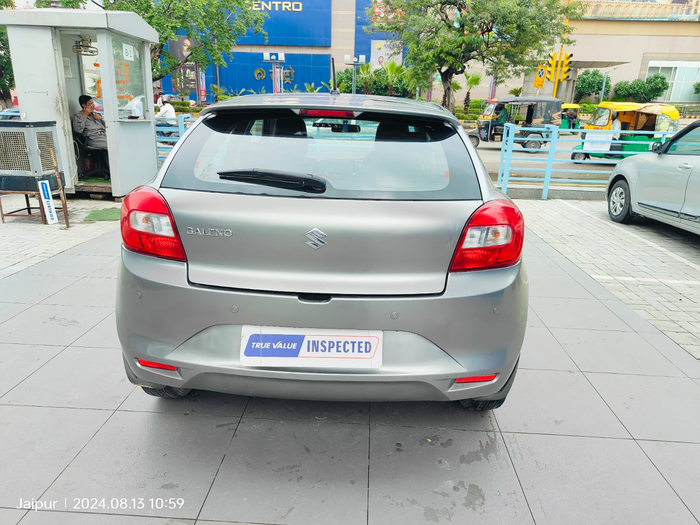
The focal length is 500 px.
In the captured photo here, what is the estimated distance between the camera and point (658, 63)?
149 feet

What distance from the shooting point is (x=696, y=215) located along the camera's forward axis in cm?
617

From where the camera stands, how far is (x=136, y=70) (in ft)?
28.8

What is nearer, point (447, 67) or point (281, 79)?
point (447, 67)

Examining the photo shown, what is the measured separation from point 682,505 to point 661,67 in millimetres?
53996

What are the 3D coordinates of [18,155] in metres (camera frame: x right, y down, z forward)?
(-4.23, -1.37, 6.42)

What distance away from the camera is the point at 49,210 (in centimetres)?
673

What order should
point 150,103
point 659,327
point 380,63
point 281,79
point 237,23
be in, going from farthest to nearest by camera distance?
point 281,79
point 380,63
point 237,23
point 150,103
point 659,327

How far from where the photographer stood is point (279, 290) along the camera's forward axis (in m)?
2.04

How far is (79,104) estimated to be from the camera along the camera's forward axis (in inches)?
347

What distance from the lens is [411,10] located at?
15.8 metres

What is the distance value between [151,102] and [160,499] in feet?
27.9

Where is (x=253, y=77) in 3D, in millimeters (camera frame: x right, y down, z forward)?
(-8546, -16450, 44812)

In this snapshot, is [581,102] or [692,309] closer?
[692,309]

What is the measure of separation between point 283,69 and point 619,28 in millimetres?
30192

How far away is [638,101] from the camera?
42.0m

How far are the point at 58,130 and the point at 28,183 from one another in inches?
72.7

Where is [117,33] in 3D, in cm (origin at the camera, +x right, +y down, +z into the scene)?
(-361, -355, 780)

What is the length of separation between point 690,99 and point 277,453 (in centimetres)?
5478

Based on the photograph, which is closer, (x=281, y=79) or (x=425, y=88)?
(x=425, y=88)

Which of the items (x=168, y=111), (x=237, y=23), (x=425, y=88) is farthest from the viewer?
(x=237, y=23)

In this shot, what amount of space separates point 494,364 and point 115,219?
6.46m

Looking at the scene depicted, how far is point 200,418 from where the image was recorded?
105 inches
